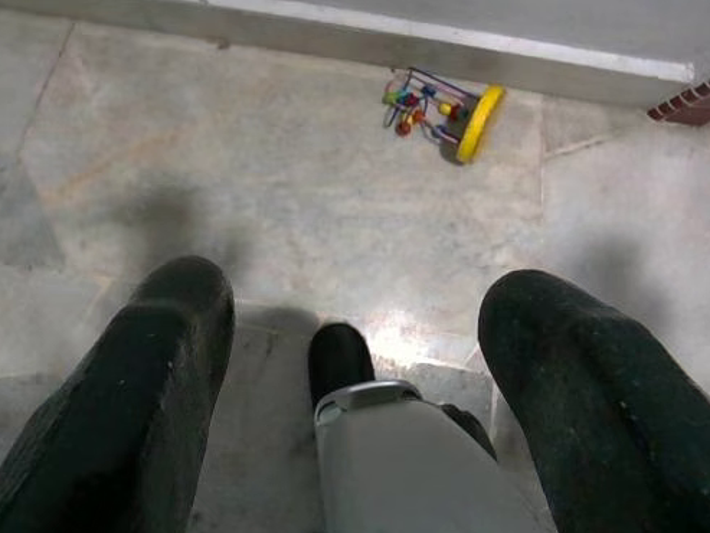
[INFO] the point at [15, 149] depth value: 0.654 m
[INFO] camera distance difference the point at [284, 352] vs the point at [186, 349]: 0.590 m
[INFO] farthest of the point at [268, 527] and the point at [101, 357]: the point at [268, 527]
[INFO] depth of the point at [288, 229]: 0.669 m
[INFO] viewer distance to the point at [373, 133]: 0.682 m
